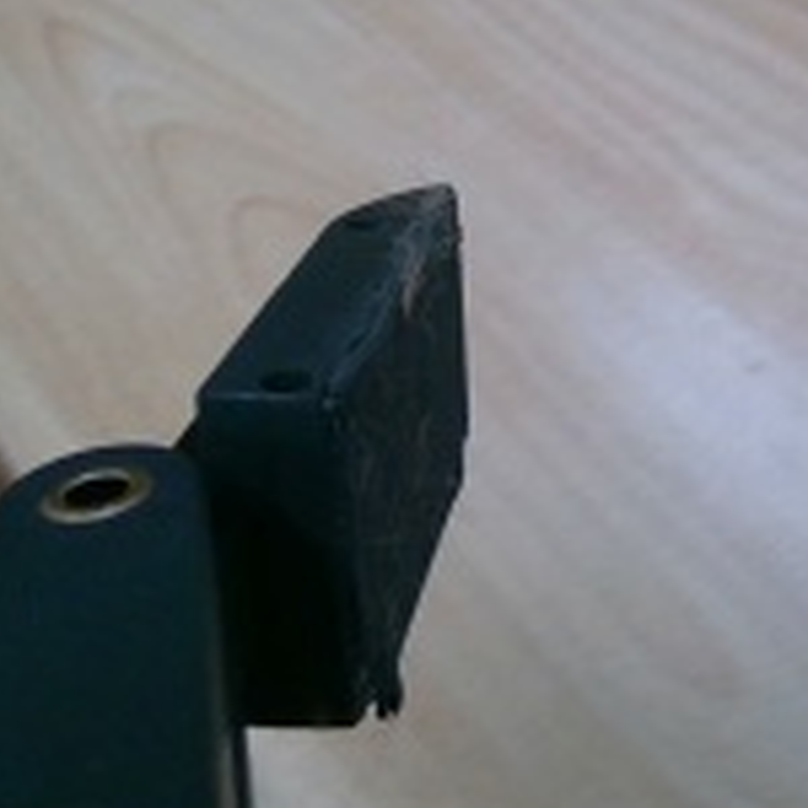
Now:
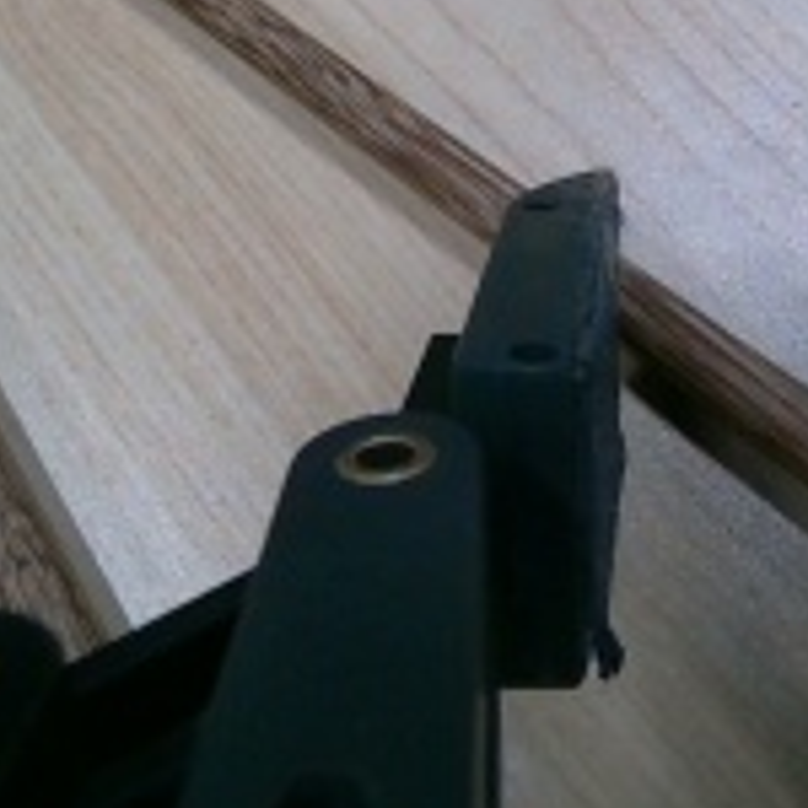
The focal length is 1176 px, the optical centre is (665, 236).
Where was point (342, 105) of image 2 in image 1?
hidden
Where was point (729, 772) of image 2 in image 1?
out of view
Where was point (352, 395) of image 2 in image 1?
hidden
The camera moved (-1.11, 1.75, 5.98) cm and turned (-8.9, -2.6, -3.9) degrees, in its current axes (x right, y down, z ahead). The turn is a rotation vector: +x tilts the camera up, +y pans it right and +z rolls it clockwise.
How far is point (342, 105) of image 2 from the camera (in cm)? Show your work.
In image 1: hidden, so can't triangulate
Estimated depth ≈ 12.8 cm
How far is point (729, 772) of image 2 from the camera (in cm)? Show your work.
In image 1: out of view, so can't triangulate
Estimated depth ≈ 9.4 cm
